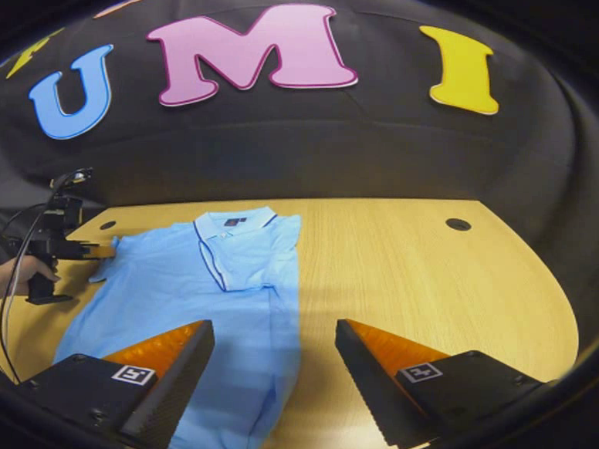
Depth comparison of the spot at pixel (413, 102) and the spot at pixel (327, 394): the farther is the spot at pixel (413, 102).
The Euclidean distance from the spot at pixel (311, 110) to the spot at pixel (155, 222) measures forty-eight centimetres.
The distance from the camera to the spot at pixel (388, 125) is forty centimetres.
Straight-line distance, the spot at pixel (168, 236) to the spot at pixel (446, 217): sixty-four centimetres.
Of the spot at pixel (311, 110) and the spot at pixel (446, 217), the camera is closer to the spot at pixel (311, 110).
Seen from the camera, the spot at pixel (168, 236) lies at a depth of forty-six centimetres.
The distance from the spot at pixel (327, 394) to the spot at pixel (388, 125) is fifty centimetres.
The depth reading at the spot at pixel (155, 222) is fifty-two centimetres.
